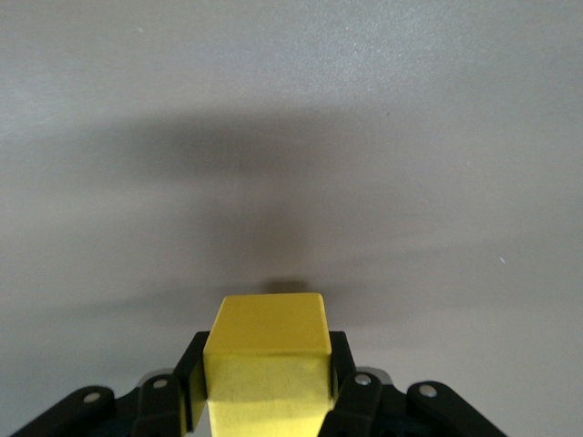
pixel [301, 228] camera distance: 18.5 cm
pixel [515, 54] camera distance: 15.5 cm
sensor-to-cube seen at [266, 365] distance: 13.2 cm
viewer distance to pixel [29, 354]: 21.8 cm
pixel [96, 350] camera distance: 21.5 cm
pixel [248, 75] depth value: 16.0 cm
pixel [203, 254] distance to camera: 19.1 cm
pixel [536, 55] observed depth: 15.5 cm
